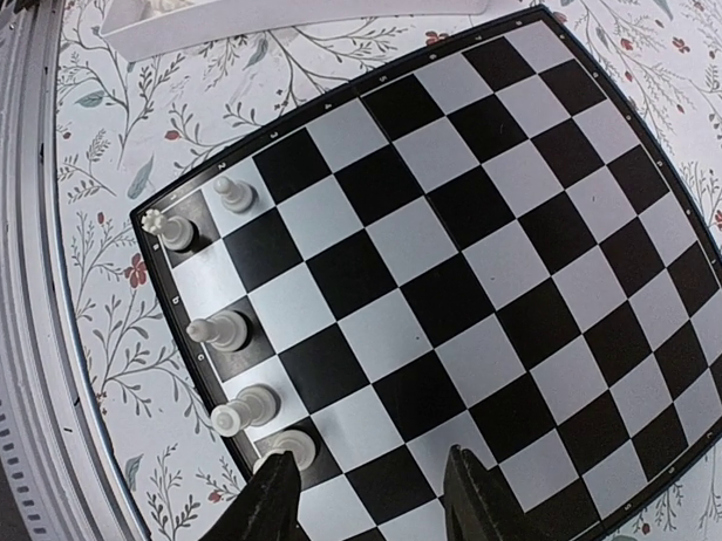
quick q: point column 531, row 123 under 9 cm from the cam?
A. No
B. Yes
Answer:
A.
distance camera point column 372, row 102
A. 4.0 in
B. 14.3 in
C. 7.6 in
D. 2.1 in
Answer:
C.
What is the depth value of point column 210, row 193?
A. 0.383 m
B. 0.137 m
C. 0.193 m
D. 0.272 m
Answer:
C.
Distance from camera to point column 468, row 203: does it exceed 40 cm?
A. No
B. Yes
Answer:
A.
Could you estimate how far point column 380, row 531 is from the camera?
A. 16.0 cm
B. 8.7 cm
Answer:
A.
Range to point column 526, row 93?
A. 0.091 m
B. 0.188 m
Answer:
B.
